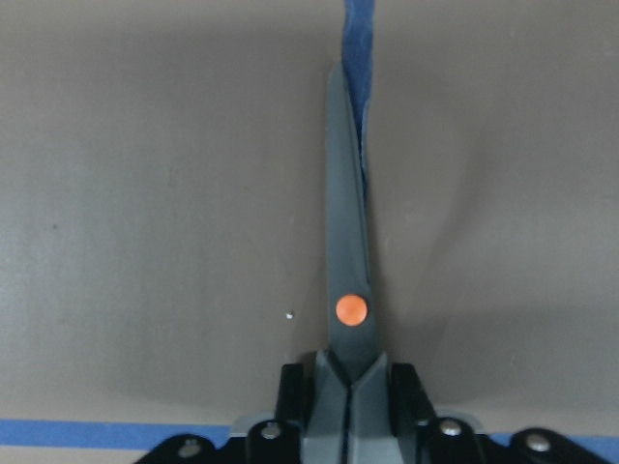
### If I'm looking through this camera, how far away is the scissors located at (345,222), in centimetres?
Depth: 14.8cm.

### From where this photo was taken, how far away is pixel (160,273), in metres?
That's 0.159m.

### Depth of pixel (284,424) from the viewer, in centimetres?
The depth is 11.6cm.

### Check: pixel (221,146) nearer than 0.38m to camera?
Yes

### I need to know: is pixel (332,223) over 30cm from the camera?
No

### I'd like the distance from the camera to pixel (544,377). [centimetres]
Maybe 16.0cm.

